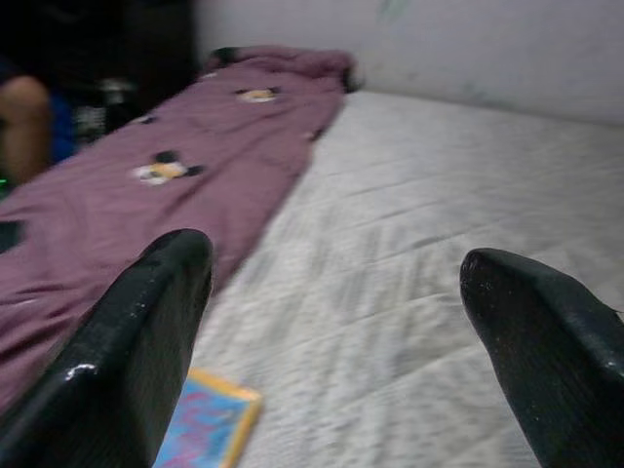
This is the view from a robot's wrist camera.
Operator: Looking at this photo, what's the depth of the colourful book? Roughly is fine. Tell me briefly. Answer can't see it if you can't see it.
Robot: The colourful book lies at roughly 15 in from the camera.
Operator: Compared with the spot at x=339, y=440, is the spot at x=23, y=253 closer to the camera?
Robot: Nope.
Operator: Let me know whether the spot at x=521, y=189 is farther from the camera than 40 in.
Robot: Nope.
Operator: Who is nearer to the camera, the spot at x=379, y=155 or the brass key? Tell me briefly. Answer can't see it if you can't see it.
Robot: can't see it
